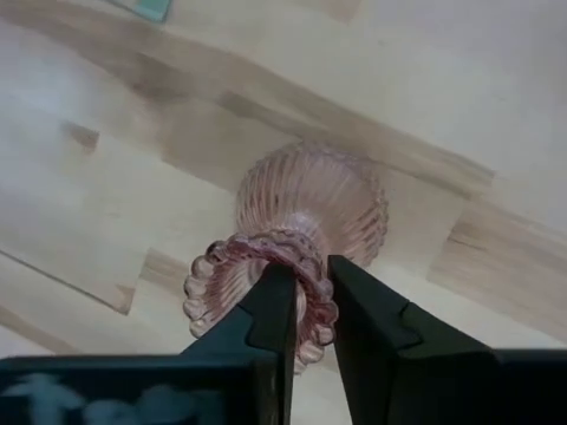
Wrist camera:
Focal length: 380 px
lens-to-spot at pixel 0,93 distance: 195 mm
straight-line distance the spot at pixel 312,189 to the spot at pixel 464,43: 92 mm
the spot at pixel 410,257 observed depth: 175 mm
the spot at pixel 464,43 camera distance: 155 mm
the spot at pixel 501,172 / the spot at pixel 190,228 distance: 144 mm
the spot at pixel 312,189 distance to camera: 132 mm
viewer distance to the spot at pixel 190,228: 191 mm
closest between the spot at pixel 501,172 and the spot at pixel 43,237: the spot at pixel 501,172
